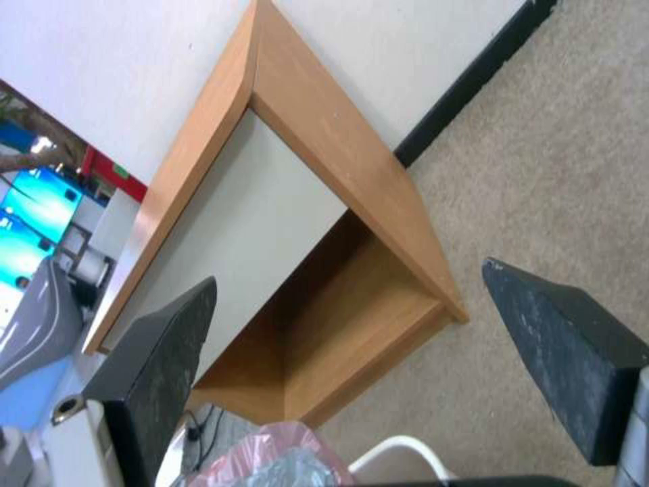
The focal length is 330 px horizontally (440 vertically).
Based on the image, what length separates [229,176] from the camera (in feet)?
1.207

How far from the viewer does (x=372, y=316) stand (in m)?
0.615

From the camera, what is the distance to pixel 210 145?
0.324 m

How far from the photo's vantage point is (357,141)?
545mm

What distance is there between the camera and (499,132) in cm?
65.3

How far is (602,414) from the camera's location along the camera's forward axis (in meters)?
0.075

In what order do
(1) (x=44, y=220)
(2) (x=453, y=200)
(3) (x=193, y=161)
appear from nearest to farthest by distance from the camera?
(3) (x=193, y=161), (2) (x=453, y=200), (1) (x=44, y=220)

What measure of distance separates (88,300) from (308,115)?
19.825 ft

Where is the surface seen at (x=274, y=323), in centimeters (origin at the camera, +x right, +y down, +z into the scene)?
(-12.0, 14.0, 79.3)

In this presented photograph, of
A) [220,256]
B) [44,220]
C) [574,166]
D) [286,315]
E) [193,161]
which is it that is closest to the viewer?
[193,161]

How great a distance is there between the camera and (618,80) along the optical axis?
20.39 inches

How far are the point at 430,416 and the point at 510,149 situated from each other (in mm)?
397

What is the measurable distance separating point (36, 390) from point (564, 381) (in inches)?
240.93

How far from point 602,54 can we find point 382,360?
0.543 metres

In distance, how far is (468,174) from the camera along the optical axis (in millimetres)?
670

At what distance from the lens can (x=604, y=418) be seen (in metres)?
0.075

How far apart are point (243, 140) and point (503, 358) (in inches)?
16.88

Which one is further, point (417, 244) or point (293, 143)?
point (417, 244)

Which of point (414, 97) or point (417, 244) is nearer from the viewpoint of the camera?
point (417, 244)

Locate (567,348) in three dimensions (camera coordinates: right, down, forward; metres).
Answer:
(0.063, 0.020, 0.085)

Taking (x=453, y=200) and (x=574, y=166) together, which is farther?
(x=453, y=200)

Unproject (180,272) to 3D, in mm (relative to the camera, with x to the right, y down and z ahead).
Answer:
(-188, 26, 430)
